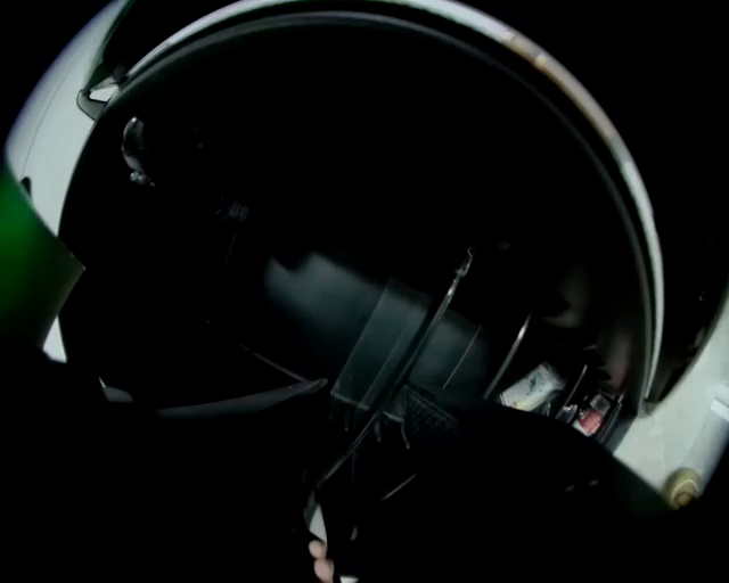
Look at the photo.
At what distance from the camera does the thin shelf at pixel (393, 330) appear? 31.2 centimeters
At what distance from the camera does the point at (435, 353) appear? 31.4 centimeters
At what distance from the camera does the point at (445, 367) appear? 31.6 centimeters
At what distance from the camera does the point at (450, 327) appear? 30.8 centimeters
At what distance from the camera does the point at (275, 280) appear? 31.1 centimeters
At what distance from the camera does the point at (313, 310) appear? 31.6 centimeters
Now find how far the thin shelf at pixel (393, 330) is from the point at (275, 280). 24.5 centimeters
Depth of the point at (345, 310) from the viewer? 31.5 centimeters
